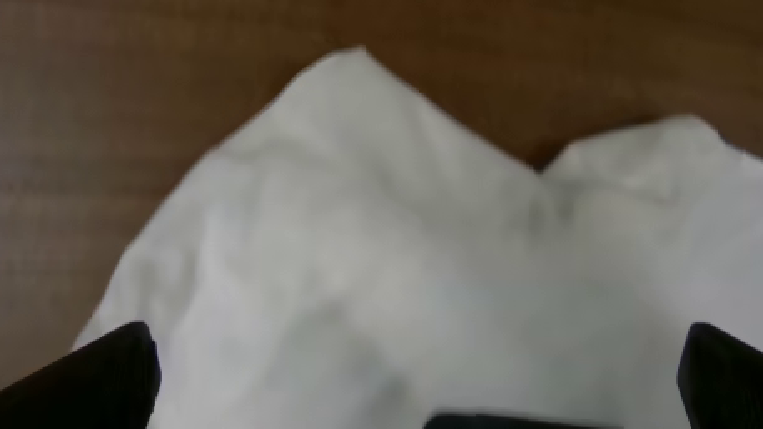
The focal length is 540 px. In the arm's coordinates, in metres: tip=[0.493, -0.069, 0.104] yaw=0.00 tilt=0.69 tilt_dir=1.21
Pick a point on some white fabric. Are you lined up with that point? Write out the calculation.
White fabric: at (373, 279)
Where the gripper would land if it went straight down: (335, 299)
Gap right in the picture ≈ 0.014 m
Gap up in the picture ≈ 0.008 m
Picture right, in the arm's axes = (cos(yaw), sin(yaw)) = (cos(0.00), sin(0.00)) = (1.000, 0.000)
Picture up, in the arm's axes = (-sin(yaw), cos(yaw)) = (0.000, 1.000)
Move = gap right × picture right + gap up × picture up = 0.014 × (1.000, 0.000) + 0.008 × (0.000, 1.000) = (0.014, 0.008) m
Target = tip + move = (0.493, -0.069) + (0.014, 0.008) = (0.507, -0.061) m
Distance to move = √(0.014² + 0.008²) = 0.016 m
Lined up (within 0.02 m)? 0.016 < 0.02, so yes
